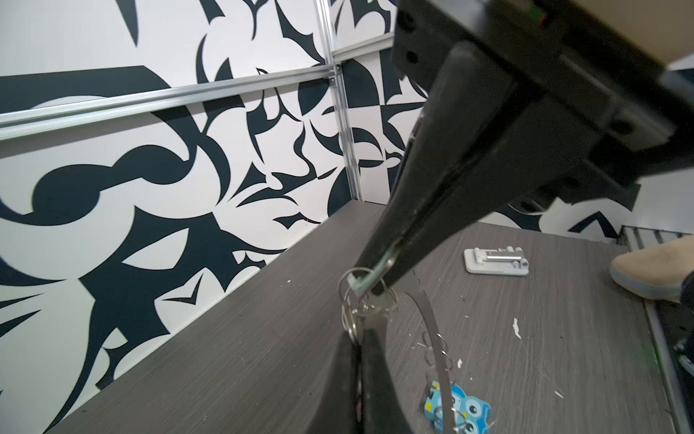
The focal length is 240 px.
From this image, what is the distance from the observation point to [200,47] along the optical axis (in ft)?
1.638

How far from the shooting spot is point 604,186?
0.288ft

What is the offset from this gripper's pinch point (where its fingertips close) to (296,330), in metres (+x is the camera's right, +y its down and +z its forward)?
(-0.110, 0.164, 0.360)

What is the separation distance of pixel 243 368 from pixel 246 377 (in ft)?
0.060

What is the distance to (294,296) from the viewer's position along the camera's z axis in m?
0.532

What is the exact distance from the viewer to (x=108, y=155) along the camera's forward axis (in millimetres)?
421

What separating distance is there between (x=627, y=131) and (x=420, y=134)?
65 millimetres

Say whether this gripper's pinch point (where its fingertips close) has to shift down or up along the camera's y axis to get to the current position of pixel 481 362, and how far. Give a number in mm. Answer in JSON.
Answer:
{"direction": "down", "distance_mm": 158}

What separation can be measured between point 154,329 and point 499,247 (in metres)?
0.755

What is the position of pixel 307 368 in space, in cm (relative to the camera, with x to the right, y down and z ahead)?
(-7.7, 24.1, 38.8)

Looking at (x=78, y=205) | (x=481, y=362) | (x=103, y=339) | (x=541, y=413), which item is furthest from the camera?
(x=103, y=339)

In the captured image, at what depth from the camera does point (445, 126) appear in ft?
0.240

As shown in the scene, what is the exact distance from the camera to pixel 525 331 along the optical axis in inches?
14.74

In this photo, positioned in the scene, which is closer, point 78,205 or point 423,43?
point 423,43

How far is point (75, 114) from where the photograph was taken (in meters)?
0.369

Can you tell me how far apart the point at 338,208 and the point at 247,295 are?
17.03 inches

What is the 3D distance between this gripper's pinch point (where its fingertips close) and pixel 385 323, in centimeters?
1.5

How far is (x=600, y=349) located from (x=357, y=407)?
0.451 meters

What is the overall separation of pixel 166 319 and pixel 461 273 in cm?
62.8

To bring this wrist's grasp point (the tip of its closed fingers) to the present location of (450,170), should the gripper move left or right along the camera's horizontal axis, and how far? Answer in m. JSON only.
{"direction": "right", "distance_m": 0.030}

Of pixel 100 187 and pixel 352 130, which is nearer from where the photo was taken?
pixel 100 187

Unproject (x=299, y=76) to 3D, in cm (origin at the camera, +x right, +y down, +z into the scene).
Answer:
(-15.5, -33.9, 67.0)

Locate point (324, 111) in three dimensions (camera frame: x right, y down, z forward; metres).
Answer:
(-0.101, -0.294, 0.792)

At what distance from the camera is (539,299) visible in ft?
1.364

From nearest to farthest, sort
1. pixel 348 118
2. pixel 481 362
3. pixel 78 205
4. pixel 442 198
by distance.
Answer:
pixel 442 198 → pixel 481 362 → pixel 78 205 → pixel 348 118

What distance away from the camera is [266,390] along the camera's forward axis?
37.0 cm

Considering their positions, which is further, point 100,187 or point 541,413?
point 100,187
